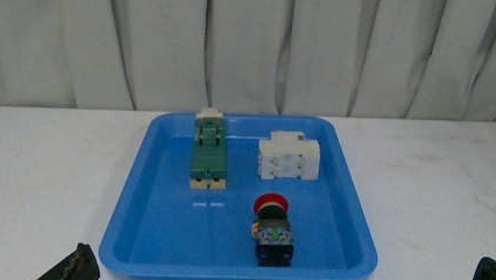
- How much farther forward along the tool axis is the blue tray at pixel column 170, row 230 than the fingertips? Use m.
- approx. 0.323 meters
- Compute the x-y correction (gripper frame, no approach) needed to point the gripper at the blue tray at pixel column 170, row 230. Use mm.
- 80 millimeters to the left / 257 millimeters down
